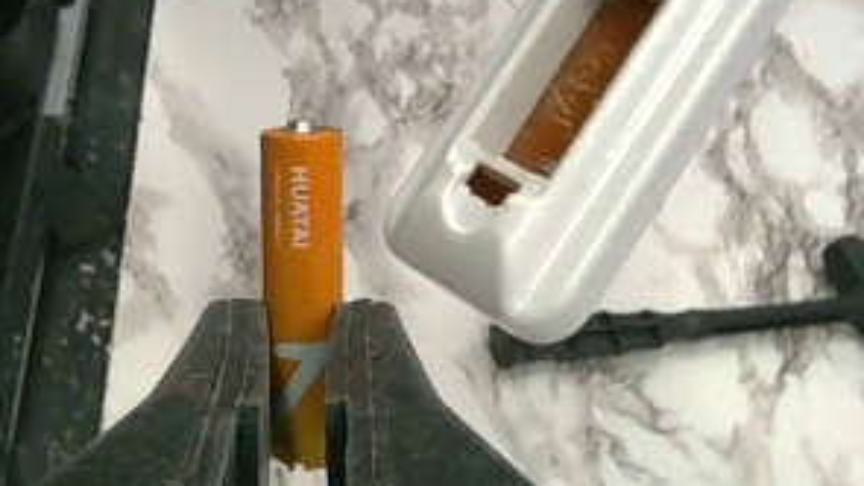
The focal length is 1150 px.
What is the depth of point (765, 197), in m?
0.590
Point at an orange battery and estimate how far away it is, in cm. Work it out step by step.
Position in the image: (300, 156)
Opposite edges: (301, 121), (301, 466)
Size in pixels = 466 - 121 = 345 px
Actual size ≈ 4.4 cm
Distance = focal length * actual size / size in pixels = 1150 * 4.4 / 345 = 14.7 cm
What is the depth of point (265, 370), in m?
0.131
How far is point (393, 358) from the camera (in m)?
0.118
